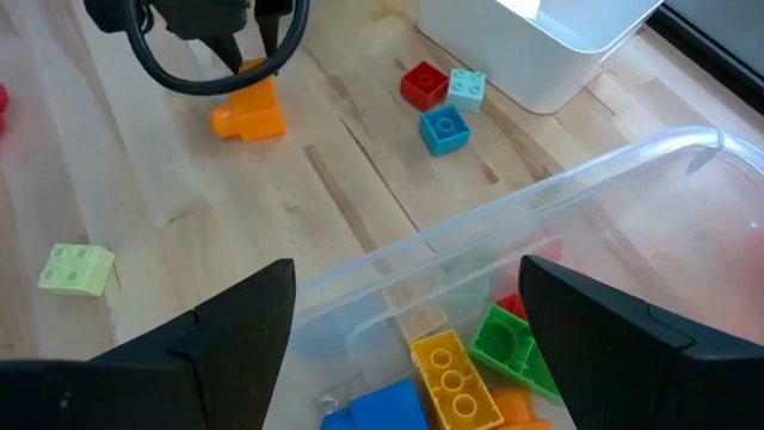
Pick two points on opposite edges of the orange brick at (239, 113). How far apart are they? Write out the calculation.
True span ≈ 5.8 cm
Edges: (210, 121), (277, 104)
Span in the image = √((277 - 210)² + (121 - 104)²) = 69 px
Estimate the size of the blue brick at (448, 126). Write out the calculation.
True span ≈ 3.7 cm
Edges: (424, 139), (464, 119)
Span in the image = √((464 - 424)² + (139 - 119)²) = 45 px
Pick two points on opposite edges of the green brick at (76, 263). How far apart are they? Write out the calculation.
True span ≈ 3.4 cm
Edges: (74, 294), (78, 244)
Span in the image = √((78 - 74)² + (294 - 244)²) = 50 px
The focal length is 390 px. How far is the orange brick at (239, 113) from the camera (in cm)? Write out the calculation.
Distance from the camera = focal length × true span / span in the image = 390 × 5.8 / 69 = 32.8 cm
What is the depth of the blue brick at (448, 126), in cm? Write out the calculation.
Distance from the camera = focal length × true span / span in the image = 390 × 3.7 / 45 = 32.1 cm
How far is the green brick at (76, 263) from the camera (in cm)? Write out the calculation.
Distance from the camera = focal length × true span / span in the image = 390 × 3.4 / 50 = 26.5 cm
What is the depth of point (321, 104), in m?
0.360
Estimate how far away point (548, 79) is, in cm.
32.4
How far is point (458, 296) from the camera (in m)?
0.285
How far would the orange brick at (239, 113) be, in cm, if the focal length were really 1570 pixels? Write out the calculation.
Distance from the camera = focal length × true span / span in the image = 1570 × 5.8 / 69 = 132.0 cm
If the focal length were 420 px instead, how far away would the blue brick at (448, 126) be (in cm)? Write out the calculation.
Distance from the camera = focal length × true span / span in the image = 420 × 3.7 / 45 = 34.5 cm
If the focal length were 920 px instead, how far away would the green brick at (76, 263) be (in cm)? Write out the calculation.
Distance from the camera = focal length × true span / span in the image = 920 × 3.4 / 50 = 62.6 cm
